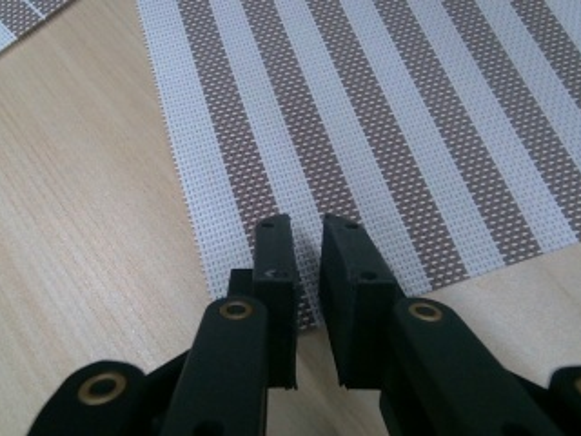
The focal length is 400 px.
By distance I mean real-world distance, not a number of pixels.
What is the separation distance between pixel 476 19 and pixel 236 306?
13.7 centimetres

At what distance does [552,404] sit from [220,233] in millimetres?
87

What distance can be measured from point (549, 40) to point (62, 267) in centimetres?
17.6

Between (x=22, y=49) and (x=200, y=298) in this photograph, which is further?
(x=22, y=49)

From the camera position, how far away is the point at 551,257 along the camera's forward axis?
117 mm

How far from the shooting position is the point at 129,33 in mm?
140

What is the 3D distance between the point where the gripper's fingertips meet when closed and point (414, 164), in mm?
45

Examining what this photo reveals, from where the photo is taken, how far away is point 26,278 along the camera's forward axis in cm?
11.3

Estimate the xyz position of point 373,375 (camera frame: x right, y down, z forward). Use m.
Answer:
(0.015, 0.029, 0.074)

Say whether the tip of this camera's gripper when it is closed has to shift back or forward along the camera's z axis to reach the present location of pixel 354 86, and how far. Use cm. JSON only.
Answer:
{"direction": "forward", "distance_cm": 2.1}

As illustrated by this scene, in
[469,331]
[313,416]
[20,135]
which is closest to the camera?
[469,331]

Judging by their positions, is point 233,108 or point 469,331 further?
point 233,108

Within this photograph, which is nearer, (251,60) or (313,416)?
(313,416)

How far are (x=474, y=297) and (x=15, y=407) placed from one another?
131 millimetres

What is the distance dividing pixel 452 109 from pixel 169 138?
0.304 ft

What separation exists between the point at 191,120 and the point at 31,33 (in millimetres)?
73

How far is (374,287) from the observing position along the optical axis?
68mm

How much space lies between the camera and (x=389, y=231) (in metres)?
0.119

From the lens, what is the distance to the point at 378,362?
0.073 m

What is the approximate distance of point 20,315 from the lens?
110 millimetres

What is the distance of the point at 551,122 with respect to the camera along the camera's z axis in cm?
13.0

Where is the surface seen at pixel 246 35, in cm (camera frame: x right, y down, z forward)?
(-1.6, -6.5, 14.0)

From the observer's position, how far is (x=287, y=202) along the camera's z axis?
121mm

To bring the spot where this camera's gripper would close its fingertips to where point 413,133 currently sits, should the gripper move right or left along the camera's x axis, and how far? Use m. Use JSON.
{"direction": "right", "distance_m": 0.037}

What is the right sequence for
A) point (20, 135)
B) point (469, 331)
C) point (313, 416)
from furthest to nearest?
point (20, 135) > point (313, 416) > point (469, 331)

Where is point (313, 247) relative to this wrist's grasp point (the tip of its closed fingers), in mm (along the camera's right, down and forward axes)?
(5, 2, 3)

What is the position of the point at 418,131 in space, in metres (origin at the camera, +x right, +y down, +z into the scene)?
(0.041, -0.028, 0.129)
